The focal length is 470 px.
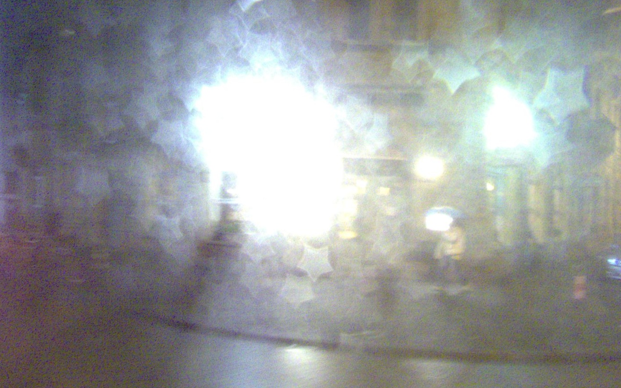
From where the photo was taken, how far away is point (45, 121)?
69.6 feet

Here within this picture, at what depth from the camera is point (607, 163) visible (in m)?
25.0

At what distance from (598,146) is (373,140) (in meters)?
12.2

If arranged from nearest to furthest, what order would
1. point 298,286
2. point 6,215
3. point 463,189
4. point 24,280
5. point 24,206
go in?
point 298,286, point 24,280, point 463,189, point 24,206, point 6,215

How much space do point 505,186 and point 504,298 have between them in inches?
235

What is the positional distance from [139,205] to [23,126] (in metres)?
9.79

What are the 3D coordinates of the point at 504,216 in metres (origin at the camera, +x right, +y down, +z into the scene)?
(5.65, 0.64, 14.56)

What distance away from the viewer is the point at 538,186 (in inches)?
674

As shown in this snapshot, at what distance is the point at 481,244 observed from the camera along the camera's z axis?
12.3 meters

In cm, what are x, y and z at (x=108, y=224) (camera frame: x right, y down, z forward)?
(-814, 117, 1808)

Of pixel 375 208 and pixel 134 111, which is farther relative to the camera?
pixel 134 111

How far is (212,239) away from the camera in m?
13.3

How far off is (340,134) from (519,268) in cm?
670

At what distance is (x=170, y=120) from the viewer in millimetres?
14671

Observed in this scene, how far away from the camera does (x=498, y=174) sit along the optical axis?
14.3 meters

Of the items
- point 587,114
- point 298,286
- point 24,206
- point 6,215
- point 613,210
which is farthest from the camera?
point 613,210

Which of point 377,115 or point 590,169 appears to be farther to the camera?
point 590,169

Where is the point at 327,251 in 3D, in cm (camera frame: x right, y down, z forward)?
(41, 140, 1177)

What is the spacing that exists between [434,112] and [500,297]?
440 centimetres

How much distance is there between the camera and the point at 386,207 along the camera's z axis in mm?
12420

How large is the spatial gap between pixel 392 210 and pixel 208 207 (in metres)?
5.22

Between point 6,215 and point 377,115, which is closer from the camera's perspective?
point 377,115

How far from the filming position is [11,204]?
24.8 m
